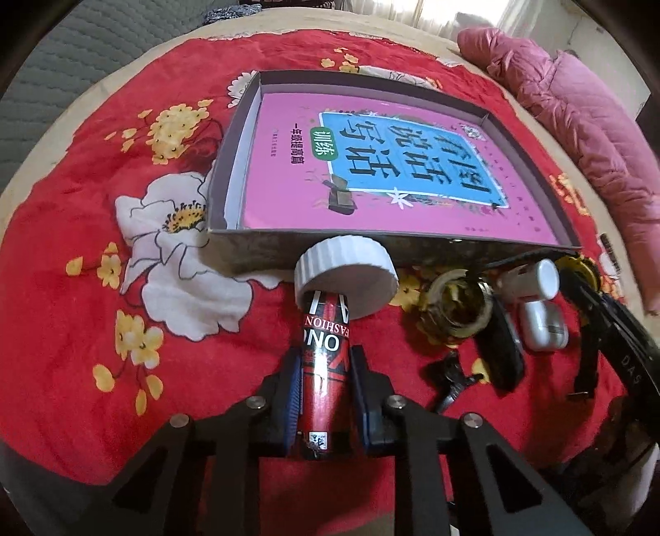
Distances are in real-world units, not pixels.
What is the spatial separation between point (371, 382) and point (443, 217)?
13.3cm

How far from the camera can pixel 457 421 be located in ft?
0.216

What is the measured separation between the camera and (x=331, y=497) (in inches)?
3.69

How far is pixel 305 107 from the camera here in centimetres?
20.4

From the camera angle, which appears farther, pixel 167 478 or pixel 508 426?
pixel 508 426

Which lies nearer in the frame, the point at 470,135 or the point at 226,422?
the point at 226,422

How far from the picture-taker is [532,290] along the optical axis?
127mm

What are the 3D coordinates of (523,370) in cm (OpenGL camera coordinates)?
(12.3, -5.1, -11.7)

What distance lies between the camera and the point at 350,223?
5.97 inches

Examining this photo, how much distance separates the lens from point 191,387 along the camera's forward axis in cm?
10.6

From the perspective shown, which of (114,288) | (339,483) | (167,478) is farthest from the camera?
(114,288)

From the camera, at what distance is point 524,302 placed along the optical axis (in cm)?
15.2

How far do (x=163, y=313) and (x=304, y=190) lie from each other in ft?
0.372

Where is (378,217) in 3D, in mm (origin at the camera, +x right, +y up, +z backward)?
(33, 45, -156)

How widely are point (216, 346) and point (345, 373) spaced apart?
6.4 centimetres

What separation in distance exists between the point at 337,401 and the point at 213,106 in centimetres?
28.9

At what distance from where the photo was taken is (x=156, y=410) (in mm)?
101
